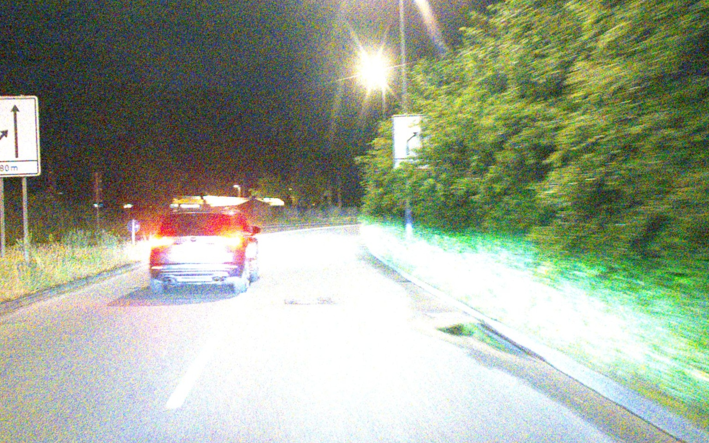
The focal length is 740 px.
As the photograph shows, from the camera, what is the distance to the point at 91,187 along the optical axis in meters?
49.9

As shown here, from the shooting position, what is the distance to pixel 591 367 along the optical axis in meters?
6.70

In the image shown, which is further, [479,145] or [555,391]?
[479,145]

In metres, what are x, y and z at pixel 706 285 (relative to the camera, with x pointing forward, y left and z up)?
(8.49, -3.99, -0.69)

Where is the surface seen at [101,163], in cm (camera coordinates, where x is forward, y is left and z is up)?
(5115, 1746, 380)

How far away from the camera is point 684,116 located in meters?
8.36

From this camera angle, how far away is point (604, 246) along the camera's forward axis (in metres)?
9.54

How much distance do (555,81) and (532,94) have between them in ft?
1.60

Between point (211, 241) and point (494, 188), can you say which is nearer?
point (211, 241)

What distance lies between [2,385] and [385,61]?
54.4 ft

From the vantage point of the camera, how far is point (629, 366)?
616 cm

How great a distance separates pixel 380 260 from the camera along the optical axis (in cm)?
2331

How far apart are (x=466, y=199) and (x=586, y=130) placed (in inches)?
291

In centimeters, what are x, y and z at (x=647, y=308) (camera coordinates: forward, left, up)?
(798, -313, -89)

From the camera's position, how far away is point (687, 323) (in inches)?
270

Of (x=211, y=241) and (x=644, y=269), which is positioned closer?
(x=644, y=269)

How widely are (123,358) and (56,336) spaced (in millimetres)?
1867

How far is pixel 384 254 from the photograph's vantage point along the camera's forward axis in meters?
23.0

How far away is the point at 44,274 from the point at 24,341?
15.9ft

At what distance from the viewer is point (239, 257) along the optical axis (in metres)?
13.1

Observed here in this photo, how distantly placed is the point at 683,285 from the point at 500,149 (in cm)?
627

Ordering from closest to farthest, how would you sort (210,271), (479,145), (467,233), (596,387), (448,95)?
(596,387)
(210,271)
(479,145)
(467,233)
(448,95)

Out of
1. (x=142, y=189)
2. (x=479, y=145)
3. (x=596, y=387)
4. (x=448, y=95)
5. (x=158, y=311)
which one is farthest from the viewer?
(x=142, y=189)
